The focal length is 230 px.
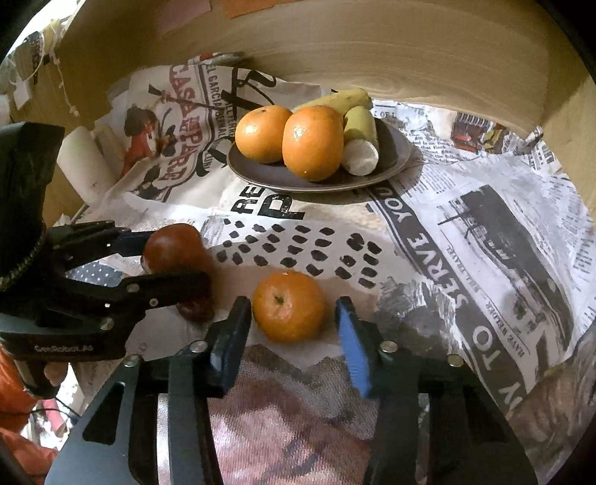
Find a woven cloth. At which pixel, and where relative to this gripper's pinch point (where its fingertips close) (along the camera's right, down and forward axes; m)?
[283, 414], offset (-0.005, 0.045, -0.039)

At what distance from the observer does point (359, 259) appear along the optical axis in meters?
0.15

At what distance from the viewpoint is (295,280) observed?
10.9cm

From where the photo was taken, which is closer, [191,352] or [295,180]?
[191,352]

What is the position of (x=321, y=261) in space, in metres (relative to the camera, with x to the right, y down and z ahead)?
(0.019, 0.009, 0.149)

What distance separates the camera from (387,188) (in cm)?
18.6

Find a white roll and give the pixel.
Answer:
[84, 164]

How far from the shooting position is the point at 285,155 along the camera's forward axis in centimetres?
17.1

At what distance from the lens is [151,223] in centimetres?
21.2

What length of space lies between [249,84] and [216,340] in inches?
12.88

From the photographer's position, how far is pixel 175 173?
274mm

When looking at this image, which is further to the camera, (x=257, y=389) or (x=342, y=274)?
(x=342, y=274)

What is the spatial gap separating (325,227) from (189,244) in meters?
0.10

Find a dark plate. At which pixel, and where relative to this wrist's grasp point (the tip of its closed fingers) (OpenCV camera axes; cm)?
(395, 149), offset (10.4, -13.5, 7.2)

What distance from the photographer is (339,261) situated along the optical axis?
0.484 ft

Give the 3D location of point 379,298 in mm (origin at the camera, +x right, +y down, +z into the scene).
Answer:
(51, 30, 124)

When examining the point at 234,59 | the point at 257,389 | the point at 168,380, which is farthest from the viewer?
the point at 234,59

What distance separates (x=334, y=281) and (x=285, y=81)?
0.922 ft

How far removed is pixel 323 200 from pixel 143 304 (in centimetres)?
15.1

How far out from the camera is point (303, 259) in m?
0.15
